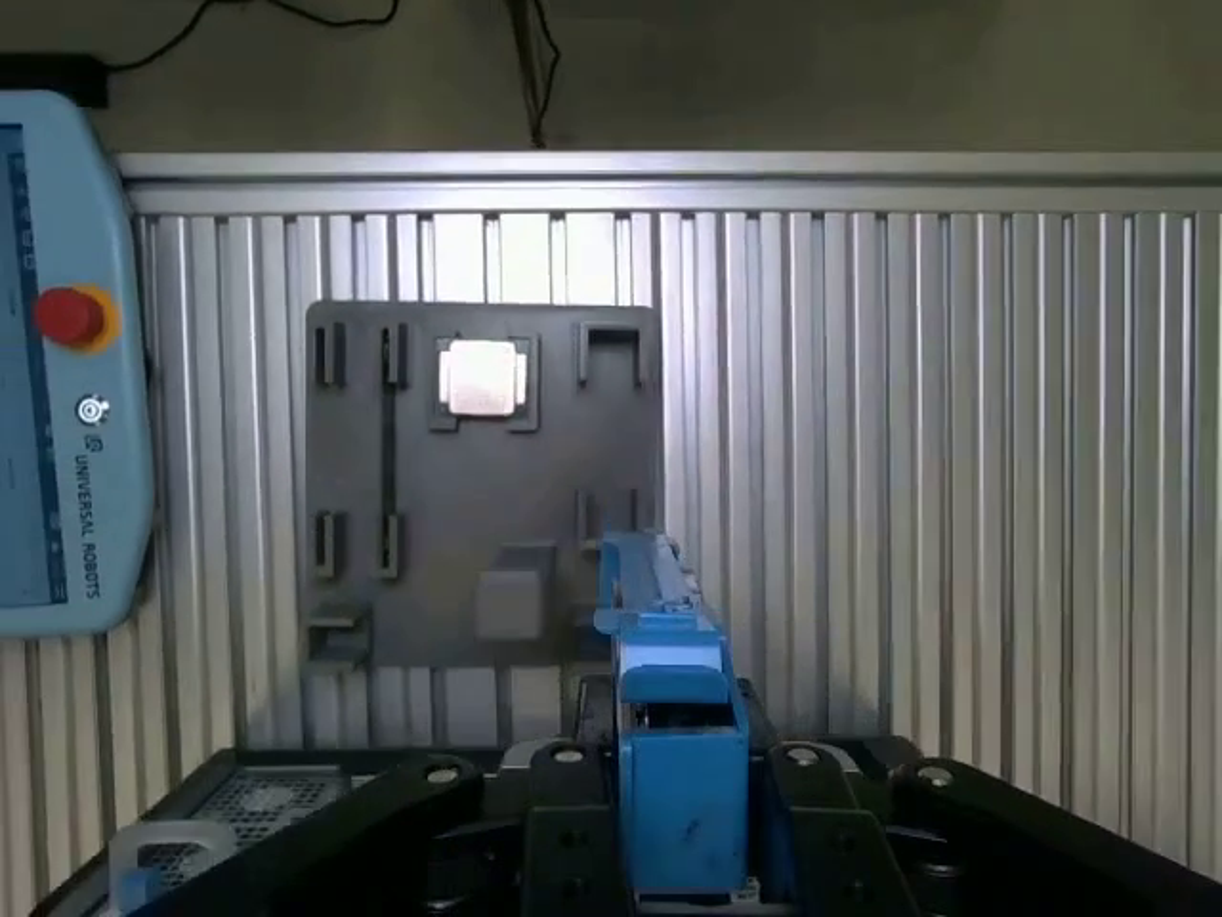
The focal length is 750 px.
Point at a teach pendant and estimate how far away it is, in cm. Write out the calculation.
Position in the image: (60, 363)
Edge pixels: (77, 106), (77, 633)
Span in the image = 633 - 106 = 527 px
Physical span ≈ 28.7 cm
Depth = focal length × physical span / span in the image = 750 × 28.7 / 527 = 40.8 cm
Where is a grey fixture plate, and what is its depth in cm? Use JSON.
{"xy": [480, 499], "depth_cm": 44.4}
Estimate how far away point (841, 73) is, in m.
1.270
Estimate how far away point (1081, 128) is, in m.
1.295
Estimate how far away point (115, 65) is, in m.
1.202
